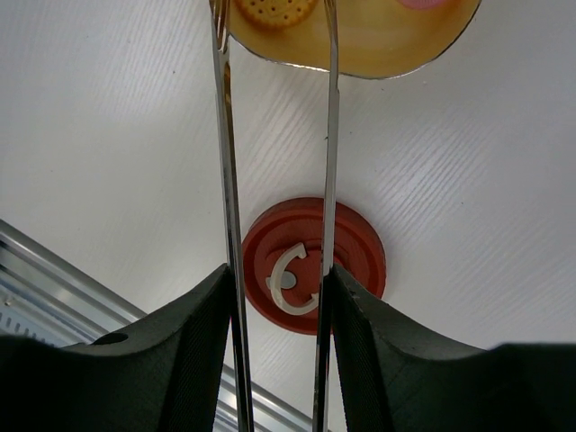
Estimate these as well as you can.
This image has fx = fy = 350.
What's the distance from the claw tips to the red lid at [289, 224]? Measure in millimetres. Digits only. 116
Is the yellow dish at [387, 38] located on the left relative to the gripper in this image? Nope.
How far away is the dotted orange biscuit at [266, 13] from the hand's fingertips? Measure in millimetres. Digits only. 148
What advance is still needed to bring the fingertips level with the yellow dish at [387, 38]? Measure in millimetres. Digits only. 130
